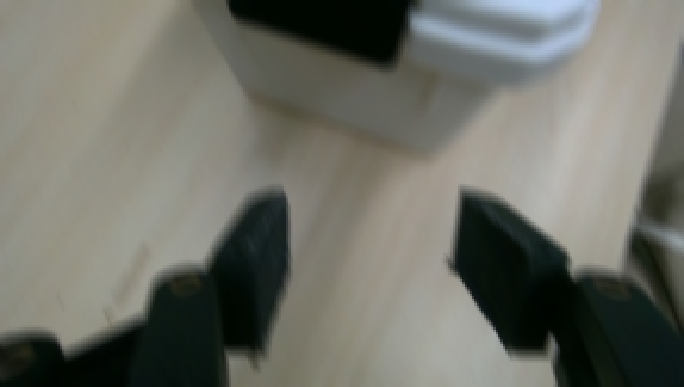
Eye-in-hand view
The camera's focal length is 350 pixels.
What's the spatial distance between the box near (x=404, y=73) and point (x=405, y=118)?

4.4 cm.

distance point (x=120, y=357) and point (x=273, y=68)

16.7 cm.

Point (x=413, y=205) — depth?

23.7 cm.

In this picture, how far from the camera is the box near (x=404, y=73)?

15.4 cm.

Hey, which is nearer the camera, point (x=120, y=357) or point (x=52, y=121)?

Point (x=120, y=357).

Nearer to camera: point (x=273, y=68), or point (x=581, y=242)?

Point (x=273, y=68).

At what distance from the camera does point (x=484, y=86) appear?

14.3 cm.

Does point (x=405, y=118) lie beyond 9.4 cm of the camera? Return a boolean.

True

